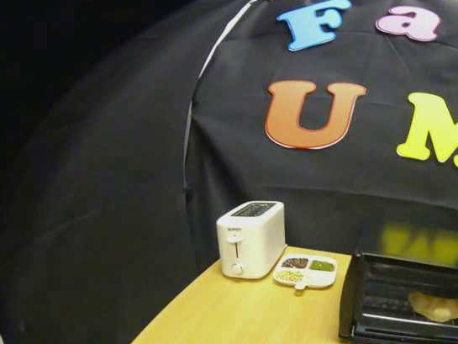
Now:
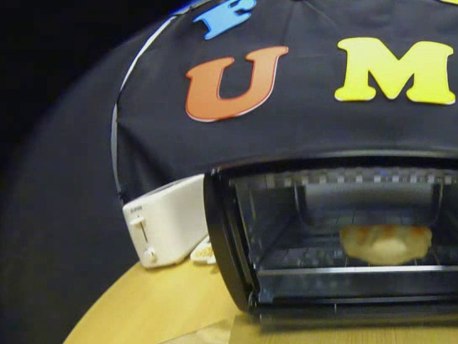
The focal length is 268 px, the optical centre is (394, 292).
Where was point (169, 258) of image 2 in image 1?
[254, 274]
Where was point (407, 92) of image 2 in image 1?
[454, 158]
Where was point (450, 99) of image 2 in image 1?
out of view
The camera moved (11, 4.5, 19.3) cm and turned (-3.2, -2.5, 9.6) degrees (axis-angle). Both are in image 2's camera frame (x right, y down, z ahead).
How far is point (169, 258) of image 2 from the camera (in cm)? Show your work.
Same point in image 1: (254, 274)
Lens distortion: too large to triangulate
Depth by eye ≈ 37.0 cm
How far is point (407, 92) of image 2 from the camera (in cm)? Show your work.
Same point in image 1: (454, 158)
Lens distortion: too large to triangulate
Depth by eye ≈ 51.7 cm
